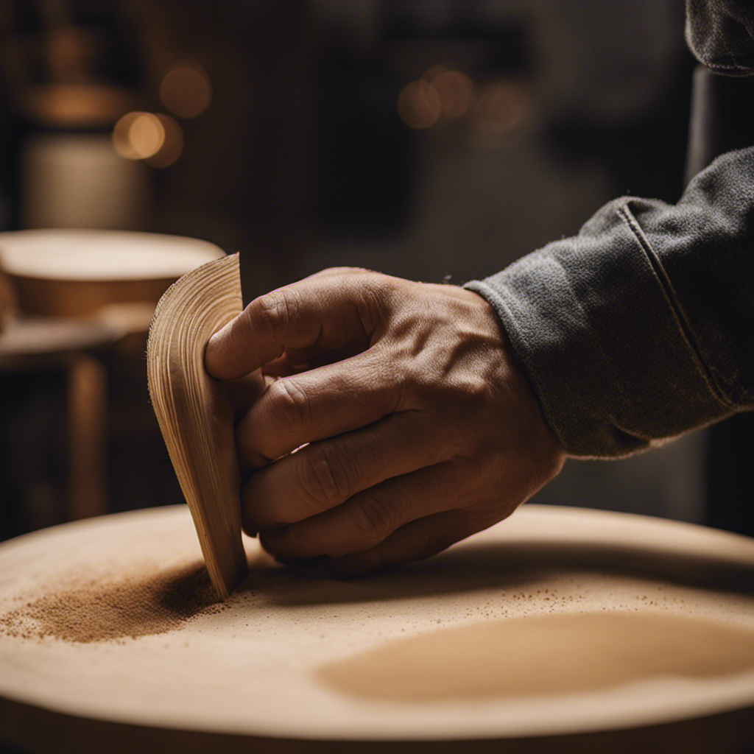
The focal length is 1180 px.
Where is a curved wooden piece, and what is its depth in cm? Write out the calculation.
Position in the image: (201, 412)
Endpoints: (186, 277), (219, 596)
Size in pixels = √((219 − 186)² + (596 − 277)²) = 321 px
Physical size ≈ 11.3 cm
Distance = focal length × physical size ÷ size in pixels = 1180 × 11.3 ÷ 321 = 41.5 cm
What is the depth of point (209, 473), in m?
0.413
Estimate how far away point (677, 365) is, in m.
0.433
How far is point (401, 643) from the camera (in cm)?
37.1
